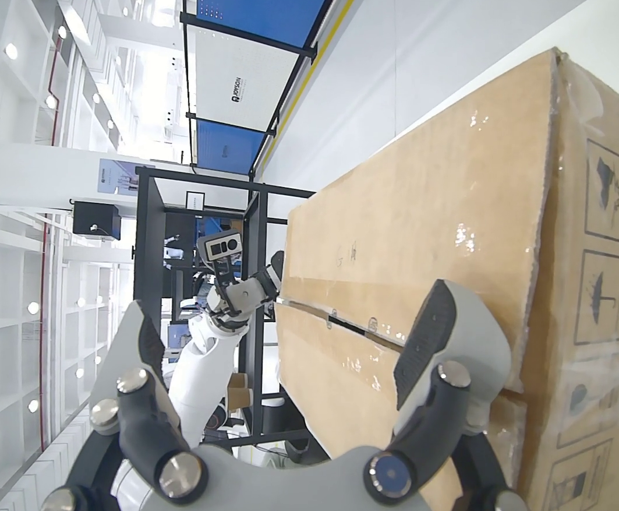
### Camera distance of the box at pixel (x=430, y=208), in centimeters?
14.2

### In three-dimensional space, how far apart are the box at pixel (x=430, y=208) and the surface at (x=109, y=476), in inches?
6.1

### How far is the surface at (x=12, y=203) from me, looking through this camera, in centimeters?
280.0

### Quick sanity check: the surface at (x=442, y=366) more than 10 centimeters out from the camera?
No.

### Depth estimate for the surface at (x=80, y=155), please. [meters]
2.916

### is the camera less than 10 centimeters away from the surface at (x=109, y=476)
Yes.

